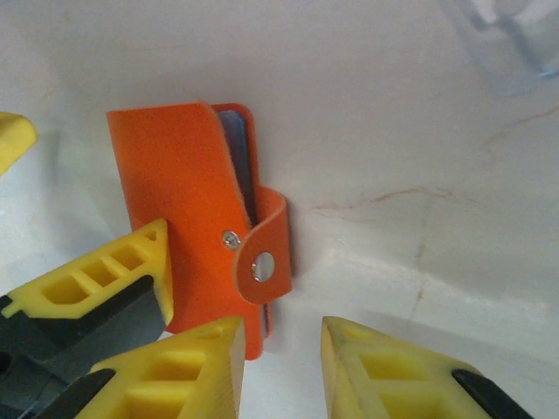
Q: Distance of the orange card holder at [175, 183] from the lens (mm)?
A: 131
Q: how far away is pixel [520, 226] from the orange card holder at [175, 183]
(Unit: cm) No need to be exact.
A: 11
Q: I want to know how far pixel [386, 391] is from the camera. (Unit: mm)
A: 59
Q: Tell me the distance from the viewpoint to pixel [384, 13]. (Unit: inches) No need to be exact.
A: 4
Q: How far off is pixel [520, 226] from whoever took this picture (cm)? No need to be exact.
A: 9
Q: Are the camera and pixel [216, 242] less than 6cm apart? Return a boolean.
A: False
